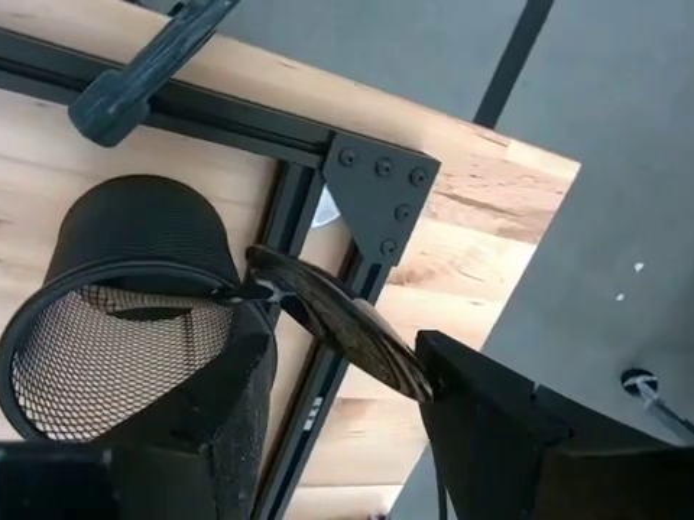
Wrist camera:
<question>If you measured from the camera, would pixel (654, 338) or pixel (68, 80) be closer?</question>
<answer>pixel (68, 80)</answer>
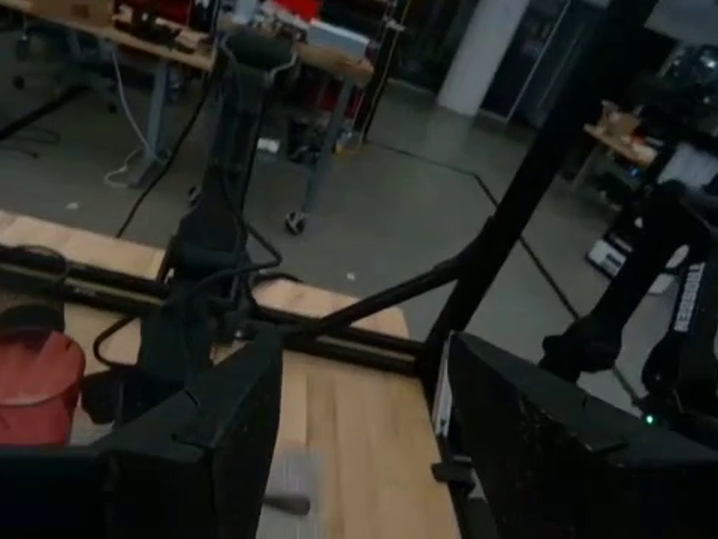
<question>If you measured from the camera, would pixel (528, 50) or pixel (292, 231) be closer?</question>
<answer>pixel (292, 231)</answer>
